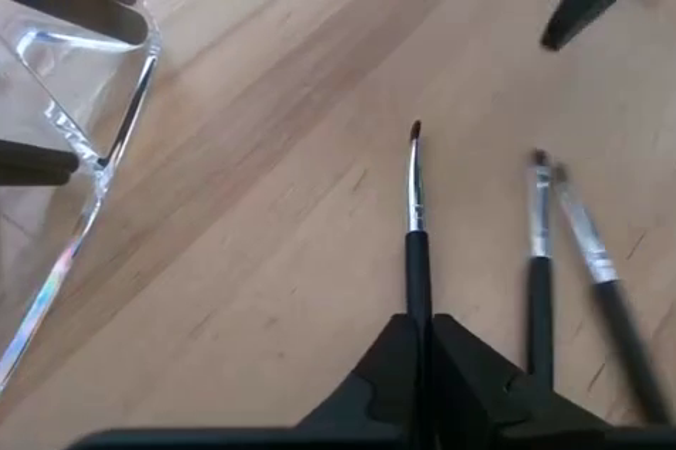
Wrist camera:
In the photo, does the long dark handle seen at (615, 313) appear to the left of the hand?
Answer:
No
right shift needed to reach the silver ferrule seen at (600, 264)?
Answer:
Yes
